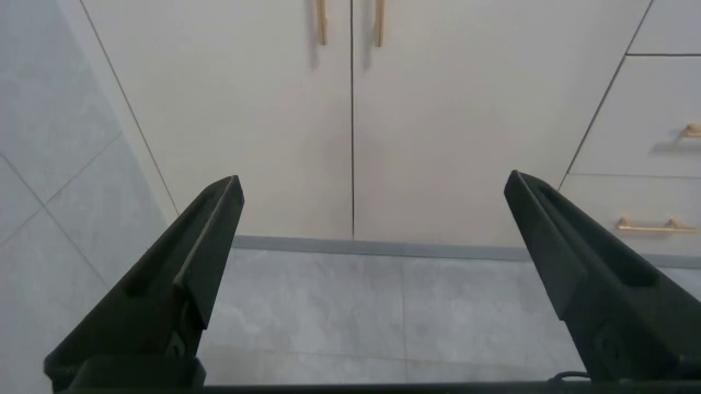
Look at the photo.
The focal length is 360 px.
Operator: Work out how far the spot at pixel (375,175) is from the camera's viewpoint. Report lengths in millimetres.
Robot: 734 mm.
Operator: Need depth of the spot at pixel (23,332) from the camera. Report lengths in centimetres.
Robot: 51.4 cm.
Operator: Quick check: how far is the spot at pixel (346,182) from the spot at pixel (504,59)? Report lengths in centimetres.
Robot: 36.4 cm.
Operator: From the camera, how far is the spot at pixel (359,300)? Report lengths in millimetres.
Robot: 885 mm.
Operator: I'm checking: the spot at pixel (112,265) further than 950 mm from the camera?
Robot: Nope.
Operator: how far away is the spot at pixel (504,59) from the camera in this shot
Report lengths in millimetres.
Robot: 557 mm.
